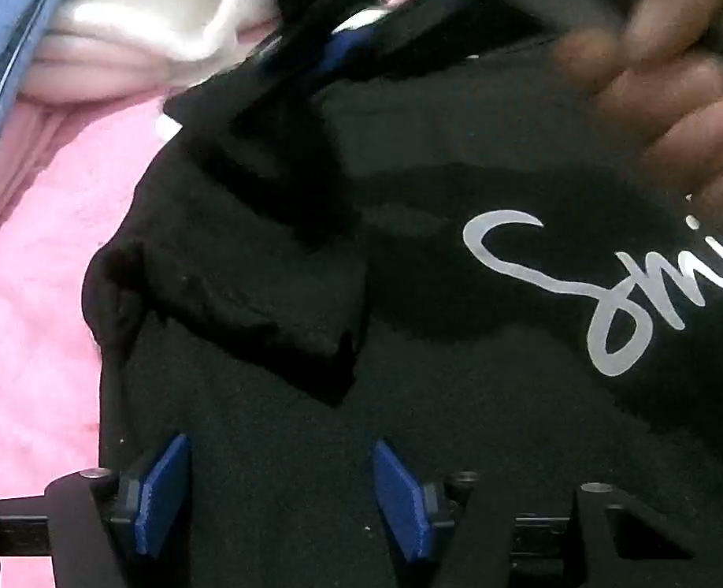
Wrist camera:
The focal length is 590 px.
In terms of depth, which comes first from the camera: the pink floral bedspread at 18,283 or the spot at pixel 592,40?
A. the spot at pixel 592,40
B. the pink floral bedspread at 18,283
A.
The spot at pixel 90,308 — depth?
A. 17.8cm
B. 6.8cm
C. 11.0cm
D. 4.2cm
A.
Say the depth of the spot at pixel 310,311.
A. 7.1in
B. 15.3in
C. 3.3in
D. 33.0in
A.
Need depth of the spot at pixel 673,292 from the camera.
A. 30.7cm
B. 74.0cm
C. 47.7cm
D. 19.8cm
D.
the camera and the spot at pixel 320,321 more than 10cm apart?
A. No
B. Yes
B.
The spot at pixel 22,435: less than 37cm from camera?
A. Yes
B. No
A.
